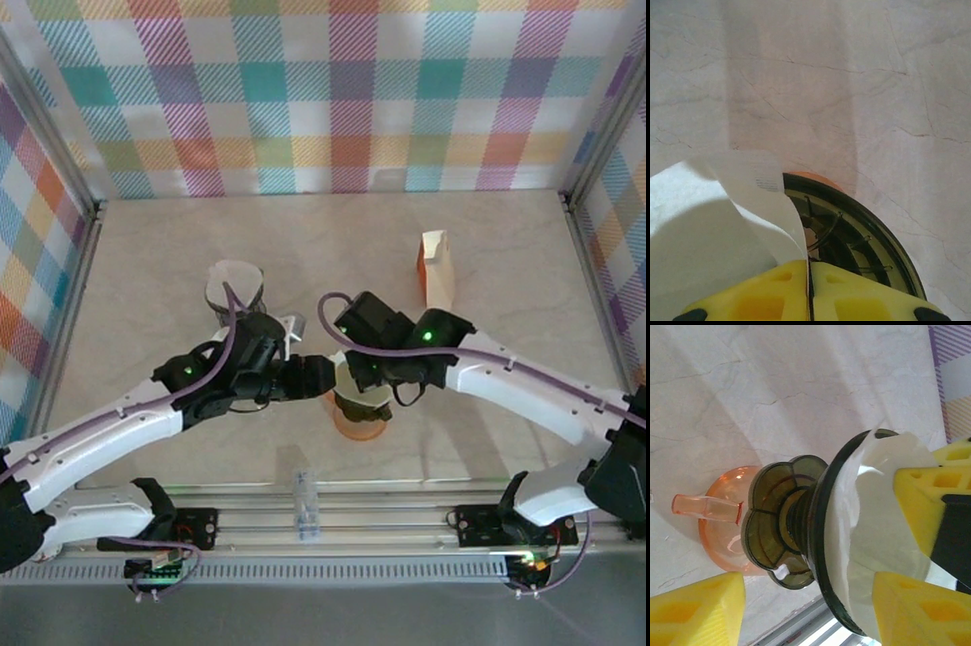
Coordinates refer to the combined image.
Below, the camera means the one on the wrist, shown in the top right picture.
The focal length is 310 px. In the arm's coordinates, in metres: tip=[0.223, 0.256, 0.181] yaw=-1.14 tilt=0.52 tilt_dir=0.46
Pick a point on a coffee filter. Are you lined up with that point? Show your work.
Coffee filter: at (675, 222)
Where the gripper would land: (813, 215)
Gap right in the image ≈ -0.037 m
Gap up in the image ≈ 0.018 m (measured parallel to the ground, though from here the point appears below the landing spot)
Image right, in the arm's axes = (cos(yaw), sin(yaw)) = (cos(-1.14), sin(-1.14)) = (0.418, -0.909)
Image up, in the arm's axes = (-sin(yaw), cos(yaw)) = (0.909, 0.418)
Move = gap right × image right + gap up × image up = -0.037 × (0.418, -0.909) + 0.018 × (0.909, 0.418) = (0.001, 0.041) m
Goal = tip + move = (0.223, 0.256) + (0.001, 0.041) = (0.224, 0.297) m
Distance to move = √(0.001² + 0.041²) = 0.041 m
Lined up (within 0.02 m)? 0.041 ≥ 0.02, so no
